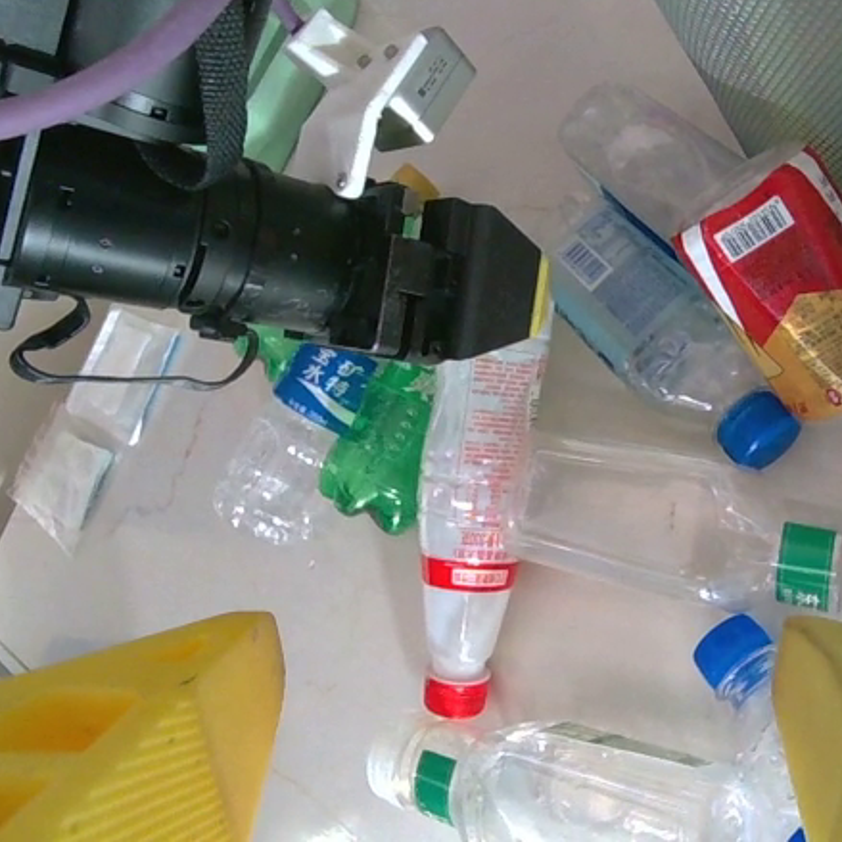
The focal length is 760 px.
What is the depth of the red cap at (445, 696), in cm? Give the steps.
Real span ≈ 2.9 cm
Edges: (424, 696), (485, 698)
Span in pixels = √((485 − 424)² + (698 − 696)²) = 61 px
Distance from the camera = focal length × real span ÷ span in pixels = 760 × 2.9 ÷ 61 = 36.1 cm
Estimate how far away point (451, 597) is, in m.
0.337
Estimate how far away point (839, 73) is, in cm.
23.4
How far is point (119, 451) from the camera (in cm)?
59.3
